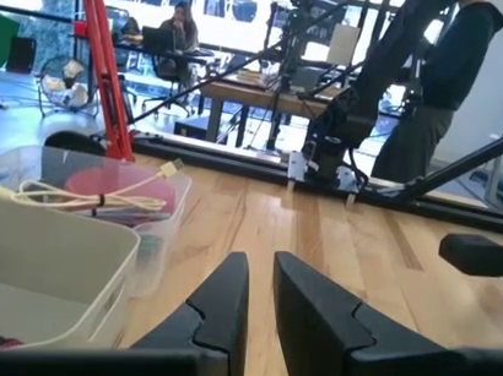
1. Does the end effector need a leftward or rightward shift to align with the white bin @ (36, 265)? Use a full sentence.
To reach the white bin @ (36, 265), the hand has to go left.
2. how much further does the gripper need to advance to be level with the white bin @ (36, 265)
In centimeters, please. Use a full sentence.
The forward distance from the fingertips along the approach axis to the white bin @ (36, 265) is 19.6 centimeters.
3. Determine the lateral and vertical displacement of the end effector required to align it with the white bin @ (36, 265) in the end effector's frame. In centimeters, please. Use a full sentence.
The in-plane displacement from the gripper axis to the white bin @ (36, 265) amounts to 16.9 centimeters left and 10.6 centimeters down.
